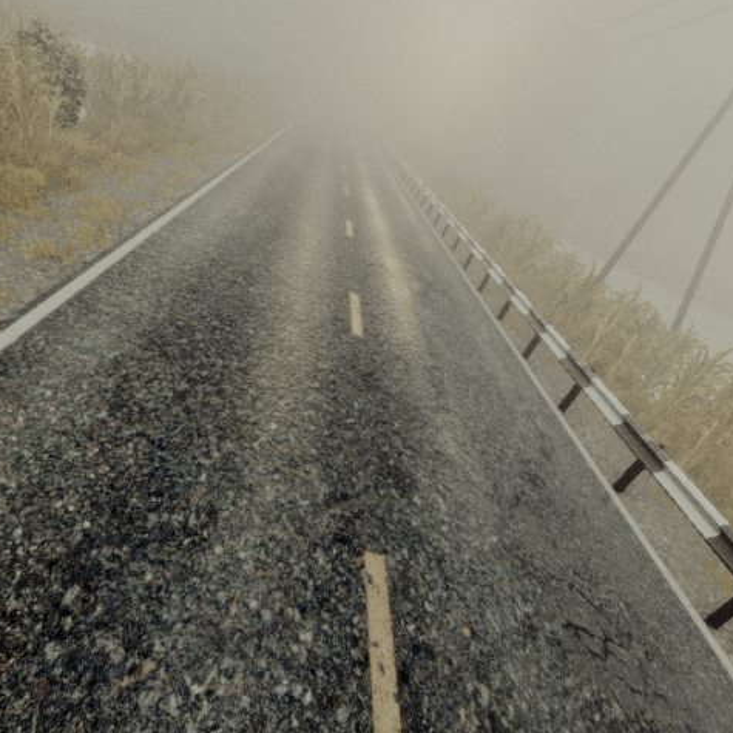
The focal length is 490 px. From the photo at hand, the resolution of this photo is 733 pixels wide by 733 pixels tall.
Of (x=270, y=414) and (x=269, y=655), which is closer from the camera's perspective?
(x=269, y=655)

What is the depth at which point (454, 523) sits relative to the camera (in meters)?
4.65

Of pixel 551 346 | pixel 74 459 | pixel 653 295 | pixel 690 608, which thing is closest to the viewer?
pixel 74 459

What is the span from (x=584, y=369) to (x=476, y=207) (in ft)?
44.8

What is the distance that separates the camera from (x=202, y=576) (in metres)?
3.09

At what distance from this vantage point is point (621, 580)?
16.8 feet

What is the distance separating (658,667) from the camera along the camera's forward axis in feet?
14.0

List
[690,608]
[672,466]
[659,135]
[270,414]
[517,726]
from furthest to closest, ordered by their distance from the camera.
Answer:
[659,135]
[672,466]
[690,608]
[270,414]
[517,726]

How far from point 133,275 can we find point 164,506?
13.3ft

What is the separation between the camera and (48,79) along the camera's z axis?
10.7 metres

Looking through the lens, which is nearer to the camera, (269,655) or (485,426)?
(269,655)

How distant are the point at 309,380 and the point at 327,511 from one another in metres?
2.03

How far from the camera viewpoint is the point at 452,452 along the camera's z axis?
574cm

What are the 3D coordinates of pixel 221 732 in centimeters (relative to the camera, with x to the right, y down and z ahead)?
(-75, 188, 240)

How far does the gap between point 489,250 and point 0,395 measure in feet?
58.4

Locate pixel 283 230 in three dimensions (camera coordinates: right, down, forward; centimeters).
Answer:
(-186, -294, 1074)

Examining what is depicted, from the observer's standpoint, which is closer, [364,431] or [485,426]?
[364,431]

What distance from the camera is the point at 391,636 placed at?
10.9ft

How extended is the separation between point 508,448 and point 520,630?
9.29 feet

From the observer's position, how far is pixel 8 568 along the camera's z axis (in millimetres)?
2637
